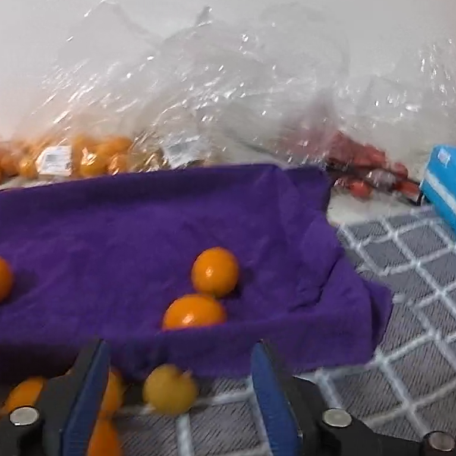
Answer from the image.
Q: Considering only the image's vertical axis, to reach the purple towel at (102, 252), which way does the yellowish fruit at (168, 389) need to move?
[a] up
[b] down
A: [a] up
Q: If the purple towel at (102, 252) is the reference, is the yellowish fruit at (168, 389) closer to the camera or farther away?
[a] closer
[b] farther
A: [a] closer
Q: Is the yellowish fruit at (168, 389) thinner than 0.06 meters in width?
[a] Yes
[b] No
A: [a] Yes
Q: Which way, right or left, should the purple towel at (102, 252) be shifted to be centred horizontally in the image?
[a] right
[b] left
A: [a] right
